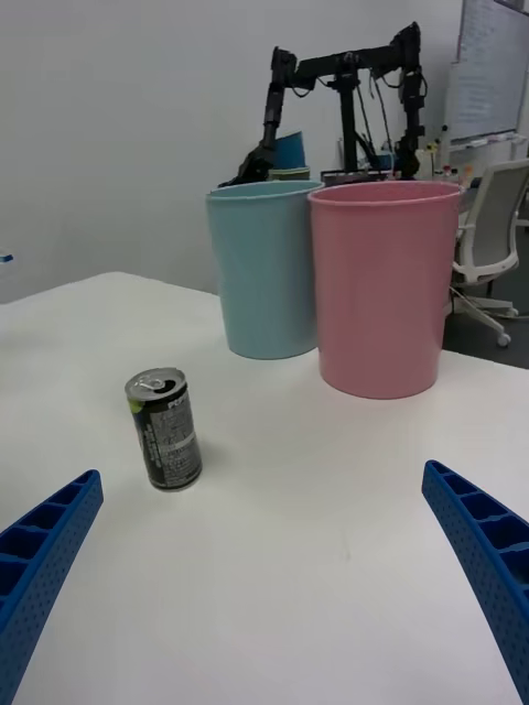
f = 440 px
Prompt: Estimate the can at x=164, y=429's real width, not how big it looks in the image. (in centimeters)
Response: ~4.9 centimeters

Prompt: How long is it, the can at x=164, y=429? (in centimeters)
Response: ~11.5 centimeters

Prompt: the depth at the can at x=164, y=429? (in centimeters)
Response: ~36.7 centimeters

